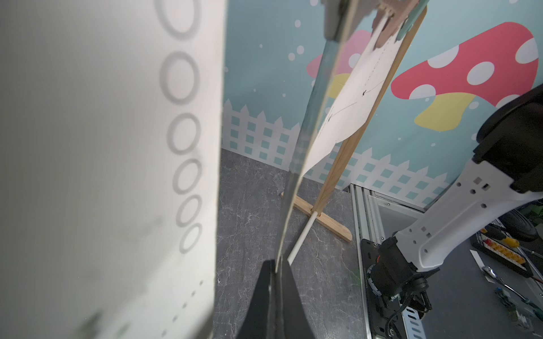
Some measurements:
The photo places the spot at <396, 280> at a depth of 372 millimeters.
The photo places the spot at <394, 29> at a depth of 171 millimeters.
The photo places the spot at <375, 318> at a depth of 386 millimeters.
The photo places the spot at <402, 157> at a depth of 593 millimeters.
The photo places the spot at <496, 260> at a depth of 570 millimeters.
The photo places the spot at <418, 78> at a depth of 467 millimeters.
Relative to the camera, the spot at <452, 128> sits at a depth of 515 millimeters.
